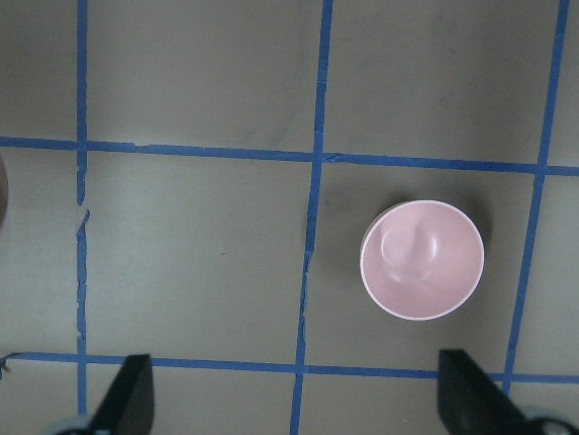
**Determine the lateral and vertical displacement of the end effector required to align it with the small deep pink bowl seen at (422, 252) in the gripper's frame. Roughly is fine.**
right 16 centimetres, down 4 centimetres

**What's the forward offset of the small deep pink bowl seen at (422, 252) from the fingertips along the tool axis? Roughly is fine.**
33 centimetres

